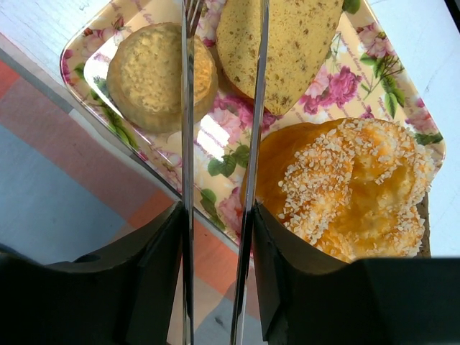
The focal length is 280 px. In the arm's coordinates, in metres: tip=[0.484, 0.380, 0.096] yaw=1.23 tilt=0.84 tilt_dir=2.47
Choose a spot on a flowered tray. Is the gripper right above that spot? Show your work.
Flowered tray: pixel (363, 80)
Going straight down, the gripper lands at: (192, 190)
Gap right in the picture: about 0.156 m
Gap up in the picture: about 0.092 m
Picture right, in the arm's axes = (cos(yaw), sin(yaw)) = (cos(1.23), sin(1.23)) = (0.334, 0.942)
Picture up, in the arm's axes = (-sin(yaw), cos(yaw)) = (-0.942, 0.334)
Move = gap right * picture right + gap up * picture up = 0.156 * (0.334, 0.942) + 0.092 * (-0.942, 0.334) = (-0.035, 0.178) m
New position = tip + move = (0.484, 0.380) + (-0.035, 0.178) = (0.449, 0.558) m
Distance to move = sqrt((-0.035)^2 + 0.178^2) = 0.181 m
Lined up (within 0.02 m)? 0.181 >= 0.02, so no
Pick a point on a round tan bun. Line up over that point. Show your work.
Round tan bun: pixel (364, 208)
Going straight down, the gripper lands at: (192, 190)
Gap right in the picture: about 0.107 m
Gap up in the picture: about -0.010 m
Picture right, in the arm's axes = (cos(yaw), sin(yaw)) = (cos(1.23), sin(1.23)) = (0.334, 0.942)
Picture up, in the arm's axes = (-sin(yaw), cos(yaw)) = (-0.942, 0.334)
Move = gap right * picture right + gap up * picture up = 0.107 * (0.334, 0.942) + (-0.010) * (-0.942, 0.334) = (0.045, 0.097) m
New position = tip + move = (0.484, 0.380) + (0.045, 0.097) = (0.529, 0.477) m
Distance to move = sqrt(0.045^2 + 0.097^2) = 0.107 m
Lined up already (within 0.02 m)? 0.107 >= 0.02, so no
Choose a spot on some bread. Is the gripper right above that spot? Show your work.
Bread: pixel (144, 75)
Going straight down, the gripper lands at: (192, 190)
Gap right in the picture: about -0.035 m
Gap up in the picture: about 0.071 m
Picture right, in the arm's axes = (cos(yaw), sin(yaw)) = (cos(1.23), sin(1.23)) = (0.334, 0.942)
Picture up, in the arm's axes = (-sin(yaw), cos(yaw)) = (-0.942, 0.334)
Move = gap right * picture right + gap up * picture up = -0.035 * (0.334, 0.942) + 0.071 * (-0.942, 0.334) = (-0.079, -0.009) m
New position = tip + move = (0.484, 0.380) + (-0.079, -0.009) = (0.405, 0.371) m
Distance to move = sqrt((-0.079)^2 + (-0.009)^2) = 0.080 m
Lined up (within 0.02 m)? 0.080 >= 0.02, so no
